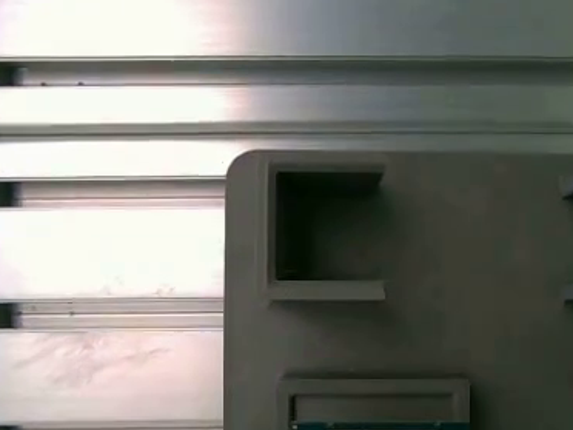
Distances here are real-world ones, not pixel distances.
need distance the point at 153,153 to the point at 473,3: 11.9 centimetres
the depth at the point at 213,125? 21.0 centimetres
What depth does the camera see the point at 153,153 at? 21.0 centimetres
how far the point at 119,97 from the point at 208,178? 4.0 centimetres
